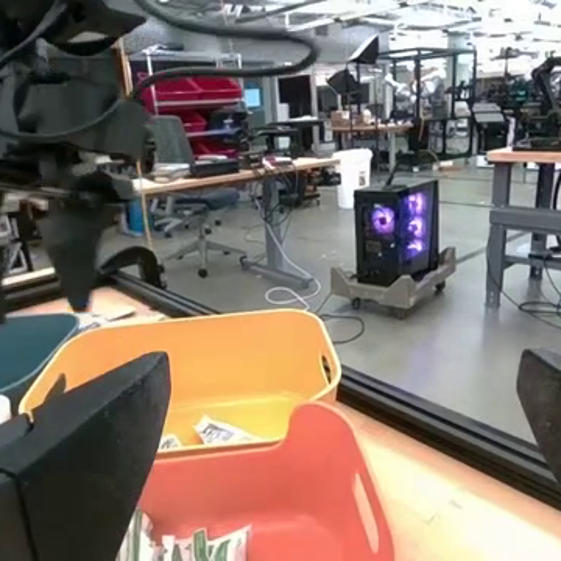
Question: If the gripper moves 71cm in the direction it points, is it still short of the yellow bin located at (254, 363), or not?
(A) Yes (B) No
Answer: B

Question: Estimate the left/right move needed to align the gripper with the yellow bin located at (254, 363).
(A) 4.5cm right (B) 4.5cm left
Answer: B

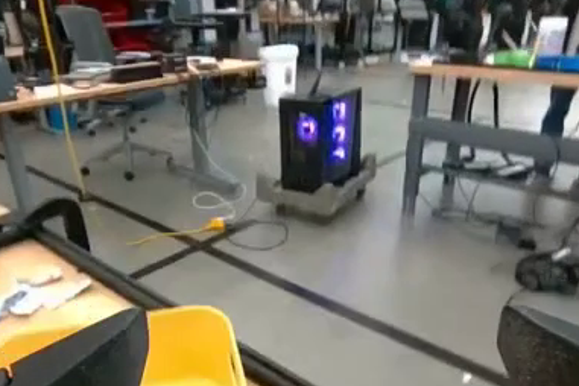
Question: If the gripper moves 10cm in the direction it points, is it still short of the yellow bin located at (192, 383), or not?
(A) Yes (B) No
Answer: A

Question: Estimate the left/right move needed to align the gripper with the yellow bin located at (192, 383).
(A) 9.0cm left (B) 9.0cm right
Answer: A

